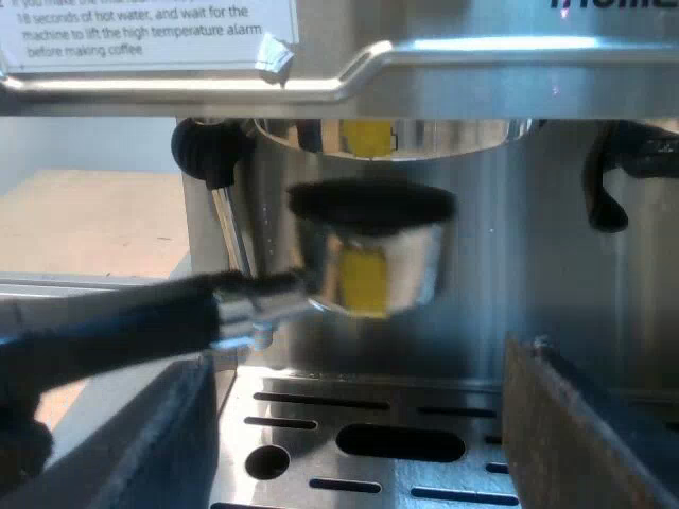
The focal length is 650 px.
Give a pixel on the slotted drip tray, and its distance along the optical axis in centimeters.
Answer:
(350, 424), 29.9 centimeters

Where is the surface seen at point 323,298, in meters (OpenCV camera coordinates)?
(-0.009, 0.011, 0.223)

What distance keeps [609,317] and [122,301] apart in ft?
0.701

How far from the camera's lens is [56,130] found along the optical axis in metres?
0.743

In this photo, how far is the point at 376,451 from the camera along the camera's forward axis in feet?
0.952

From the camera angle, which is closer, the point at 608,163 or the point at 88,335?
the point at 88,335

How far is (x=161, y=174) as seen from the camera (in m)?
0.727

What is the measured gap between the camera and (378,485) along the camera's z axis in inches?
10.59

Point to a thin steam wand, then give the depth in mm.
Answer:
(228, 228), 291 mm

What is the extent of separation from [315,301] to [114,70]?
10.6cm

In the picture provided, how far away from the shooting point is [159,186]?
69.4 cm

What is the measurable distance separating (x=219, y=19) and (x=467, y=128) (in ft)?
0.223

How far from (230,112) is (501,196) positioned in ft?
0.521

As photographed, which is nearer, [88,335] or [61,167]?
[88,335]

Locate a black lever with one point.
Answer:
[607,214]

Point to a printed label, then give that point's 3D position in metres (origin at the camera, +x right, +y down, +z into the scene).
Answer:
(138,32), at (-0.046, -0.051, 0.142)

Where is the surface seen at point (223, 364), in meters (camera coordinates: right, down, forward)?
(-0.065, 0.051, 0.336)

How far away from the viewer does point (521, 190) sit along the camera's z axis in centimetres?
27.8

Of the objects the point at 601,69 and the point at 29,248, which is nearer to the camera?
the point at 601,69

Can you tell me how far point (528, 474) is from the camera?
0.350ft

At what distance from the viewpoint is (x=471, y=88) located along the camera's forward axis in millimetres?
141
